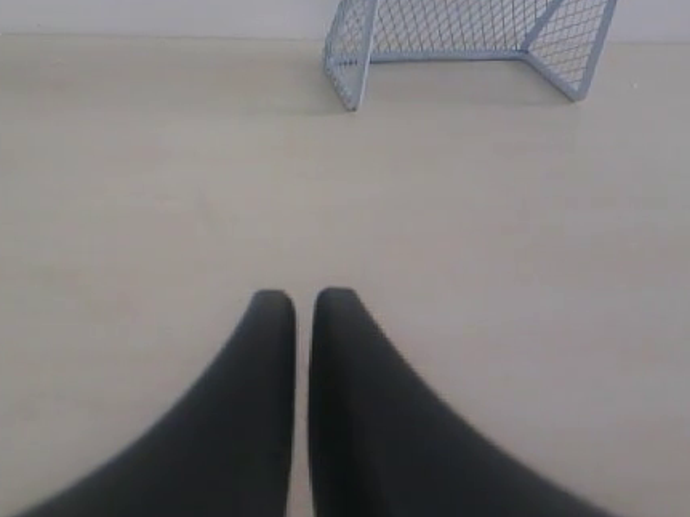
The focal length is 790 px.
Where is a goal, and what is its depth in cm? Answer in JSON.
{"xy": [477, 16], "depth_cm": 67.8}
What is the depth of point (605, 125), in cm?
60.8
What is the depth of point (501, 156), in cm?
55.4
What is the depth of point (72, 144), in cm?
51.2
